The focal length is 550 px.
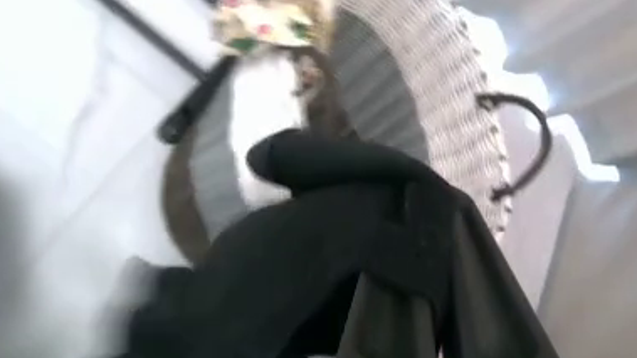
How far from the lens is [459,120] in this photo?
764mm

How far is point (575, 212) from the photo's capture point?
4.740 ft

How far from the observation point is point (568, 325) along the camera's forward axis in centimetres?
122.2

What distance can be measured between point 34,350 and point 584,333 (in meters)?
1.08

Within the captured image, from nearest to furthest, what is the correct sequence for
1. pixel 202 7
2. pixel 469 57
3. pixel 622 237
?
pixel 469 57, pixel 202 7, pixel 622 237

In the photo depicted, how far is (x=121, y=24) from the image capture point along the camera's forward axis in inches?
38.39

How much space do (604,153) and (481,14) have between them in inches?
21.66

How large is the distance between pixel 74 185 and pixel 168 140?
16.3 centimetres

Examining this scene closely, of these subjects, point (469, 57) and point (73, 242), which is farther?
point (73, 242)

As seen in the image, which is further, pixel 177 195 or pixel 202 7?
pixel 202 7

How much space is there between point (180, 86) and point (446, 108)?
479 mm

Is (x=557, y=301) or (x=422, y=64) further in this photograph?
(x=557, y=301)

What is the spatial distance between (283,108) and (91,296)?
491 mm

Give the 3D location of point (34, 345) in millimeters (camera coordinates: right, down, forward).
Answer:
(-401, 238, 804)

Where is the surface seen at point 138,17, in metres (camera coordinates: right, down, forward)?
(-0.305, -0.275, 0.992)

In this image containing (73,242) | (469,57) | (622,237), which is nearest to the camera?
(469,57)

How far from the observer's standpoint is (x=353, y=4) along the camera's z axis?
804mm

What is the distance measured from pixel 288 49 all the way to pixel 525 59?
107.6 cm

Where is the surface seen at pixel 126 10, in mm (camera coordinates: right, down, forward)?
(-322, -284, 985)

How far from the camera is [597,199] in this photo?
56.11 inches

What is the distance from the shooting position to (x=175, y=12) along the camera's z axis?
1.03 meters

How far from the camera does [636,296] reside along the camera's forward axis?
45.03 inches

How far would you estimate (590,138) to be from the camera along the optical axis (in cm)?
150.8
